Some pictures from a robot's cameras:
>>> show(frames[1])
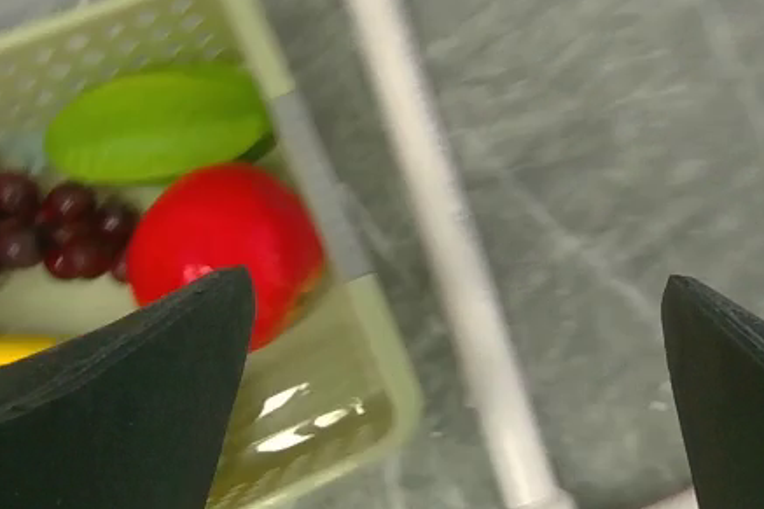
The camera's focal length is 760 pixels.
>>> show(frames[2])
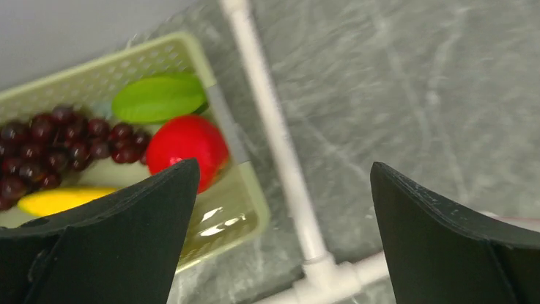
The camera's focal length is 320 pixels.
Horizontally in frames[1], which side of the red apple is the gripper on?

Right.

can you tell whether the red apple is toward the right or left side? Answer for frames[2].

Left.

